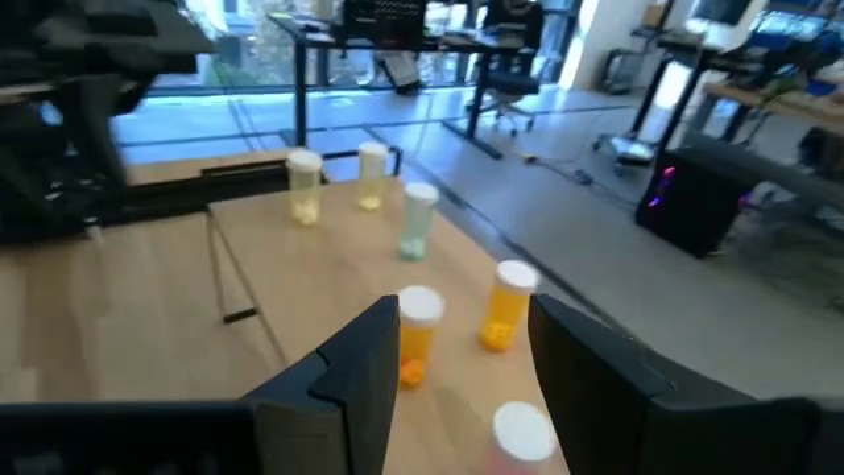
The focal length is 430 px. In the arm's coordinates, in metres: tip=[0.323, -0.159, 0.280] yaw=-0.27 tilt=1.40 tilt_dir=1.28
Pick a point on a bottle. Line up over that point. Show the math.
Bottle: at (517, 276)
Spot straight below the gripper: below the picture
Offset right in the picture ~ 0.054 m
Offset up in the picture ~ 0.130 m
Picture right, in the arm's axes = (cos(yaw), sin(yaw)) = (cos(-0.27), sin(-0.27)) = (0.964, -0.267)
Picture up, in the arm's axes = (-sin(yaw), cos(yaw)) = (0.267, 0.964)
Move = offset right * picture right + offset up * picture up = 0.054 * (0.964, -0.267) + 0.130 * (0.267, 0.964) = (0.087, 0.111) m
Target = tip + move = (0.323, -0.159) + (0.087, 0.111) = (0.410, -0.048) m
Distance to move = sqrt(0.087**2 + 0.111**2) = 0.141 m
Lined up before the move (within 0.02 m)? 0.141 >= 0.02, so no
